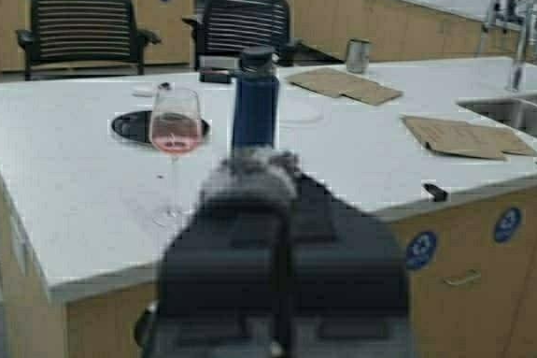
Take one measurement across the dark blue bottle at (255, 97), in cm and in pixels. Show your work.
Actual size ~ 7.6 cm
Edges: (236, 96), (276, 100)
Size in the image = sqrt((276 - 236)**2 + (100 - 96)**2) = 40 px
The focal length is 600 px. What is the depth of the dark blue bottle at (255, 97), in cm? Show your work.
Depth = focal length * actual size / size in the image = 600 * 7.6 / 40 = 114.0 cm
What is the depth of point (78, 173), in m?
1.10
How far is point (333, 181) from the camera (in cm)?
119.1
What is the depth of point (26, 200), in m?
0.99
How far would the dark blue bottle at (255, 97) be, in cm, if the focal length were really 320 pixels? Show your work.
Depth = focal length * actual size / size in the image = 320 * 7.6 / 40 = 60.8 cm
